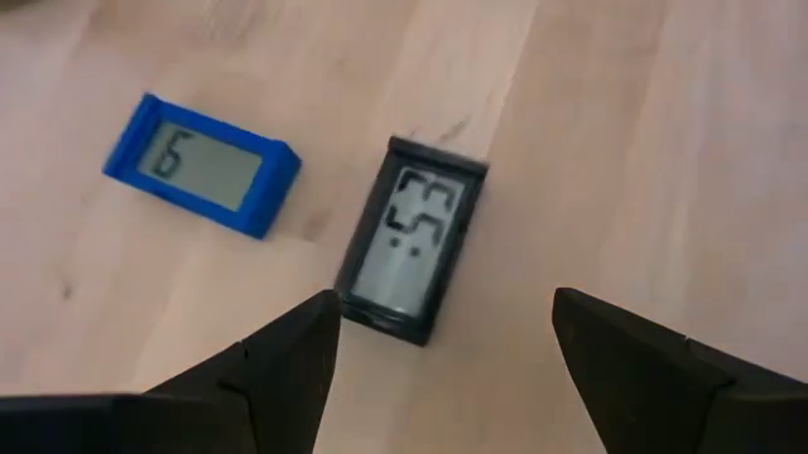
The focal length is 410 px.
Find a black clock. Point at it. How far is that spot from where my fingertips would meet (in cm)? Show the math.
Where the fingertips would meet: pixel (445, 302), depth ~ 11.0 cm
Black clock: pixel (405, 246), depth ~ 13.5 cm
Ahead = object depth - fingertip depth = 13.5 - 11.0 = 2.5 cm
Right of the fingertips ~ -1.1 cm
Down from the fingertips ~ -1.4 cm
Straight-line distance = sqrt(ahead**2 + right**2 + down**2) = sqrt(2.5**2 + (-1.1)**2 + (-1.4)**2) = 3.1 cm
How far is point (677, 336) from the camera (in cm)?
7.5
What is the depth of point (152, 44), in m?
0.178
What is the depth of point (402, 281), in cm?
13.3
